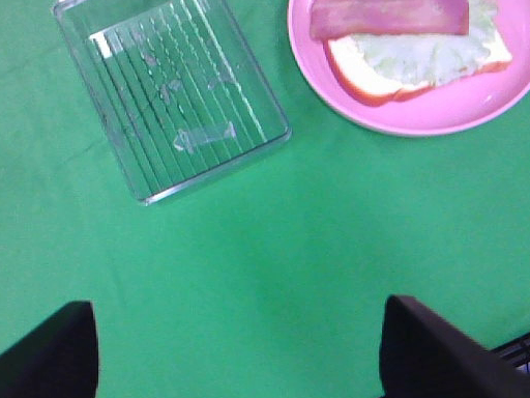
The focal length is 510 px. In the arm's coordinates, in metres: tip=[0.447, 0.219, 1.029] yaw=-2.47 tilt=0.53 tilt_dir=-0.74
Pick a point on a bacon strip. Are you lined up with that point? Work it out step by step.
Bacon strip: at (378, 9)
Spot straight below the gripper: (260, 296)
Gap right in the image ≈ 0.094 m
Gap up in the image ≈ 0.232 m
Image right, in the arm's axes = (cos(yaw), sin(yaw)) = (cos(-2.47), sin(-2.47)) = (-0.783, -0.622)
Image up, in the arm's axes = (-sin(yaw), cos(yaw)) = (0.622, -0.783)
Move = gap right * image right + gap up * image up = 0.094 * (-0.783, -0.622) + 0.232 * (0.622, -0.783) = (0.071, -0.240) m
New position = tip + move = (0.447, 0.219) + (0.071, -0.240) = (0.518, -0.021) m
Length of the move = sqrt(0.071^2 + (-0.240)^2) = 0.250 m
Lined up (within 0.02 m)? 0.250 >= 0.02, so no
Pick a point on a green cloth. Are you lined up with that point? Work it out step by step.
Green cloth: at (237, 290)
Spot straight below the gripper: (260, 296)
Gap right in the image ≈ -0.019 m
Gap up in the image ≈ 0.004 m
Image right, in the arm's axes = (cos(yaw), sin(yaw)) = (cos(-2.47), sin(-2.47)) = (-0.783, -0.622)
Image up, in the arm's axes = (-sin(yaw), cos(yaw)) = (0.622, -0.783)
Move = gap right * image right + gap up * image up = -0.019 * (-0.783, -0.622) + 0.004 * (0.622, -0.783) = (0.017, 0.009) m
New position = tip + move = (0.447, 0.219) + (0.017, 0.009) = (0.464, 0.228) m
Length of the move = sqrt(0.017^2 + 0.009^2) = 0.019 m
Lined up (within 0.02 m)? 0.019 < 0.02, so yes
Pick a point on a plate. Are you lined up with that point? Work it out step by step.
Plate: at (459, 106)
Spot straight below the gripper: (260, 296)
Gap right in the image ≈ 0.163 m
Gap up in the image ≈ 0.158 m
Image right, in the arm's axes = (cos(yaw), sin(yaw)) = (cos(-2.47), sin(-2.47)) = (-0.783, -0.622)
Image up, in the arm's axes = (-sin(yaw), cos(yaw)) = (0.622, -0.783)
Move = gap right * image right + gap up * image up = 0.163 * (-0.783, -0.622) + 0.158 * (0.622, -0.783) = (-0.029, -0.225) m
New position = tip + move = (0.447, 0.219) + (-0.029, -0.225) = (0.418, -0.006) m
Length of the move = sqrt((-0.029)^2 + (-0.225)^2) = 0.227 m
Lined up (within 0.02 m)? 0.227 >= 0.02, so no
